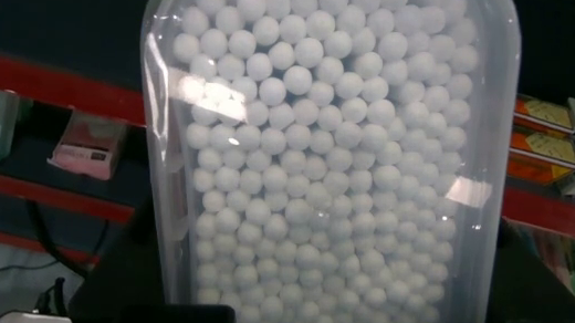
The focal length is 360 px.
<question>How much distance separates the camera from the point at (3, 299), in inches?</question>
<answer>42.6 inches</answer>
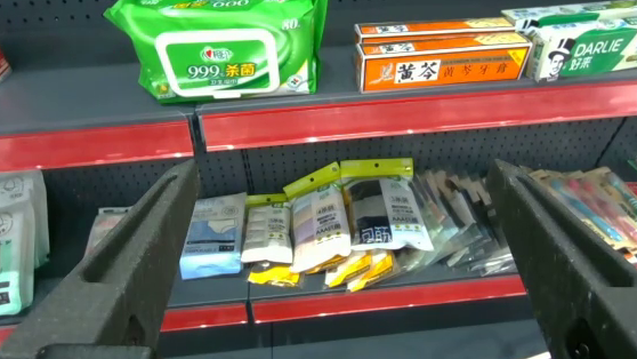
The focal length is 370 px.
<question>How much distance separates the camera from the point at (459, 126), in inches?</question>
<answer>17.5 inches</answer>
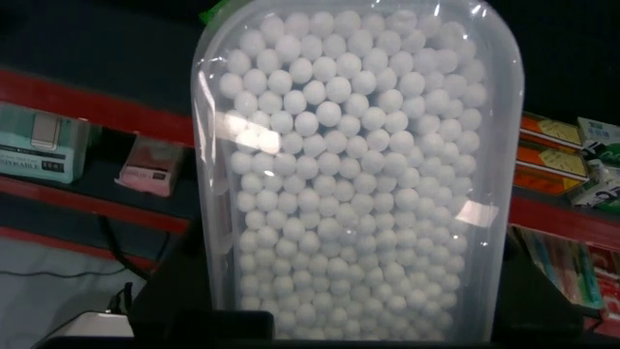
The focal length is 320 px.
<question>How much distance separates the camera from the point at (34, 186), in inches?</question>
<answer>28.1 inches</answer>
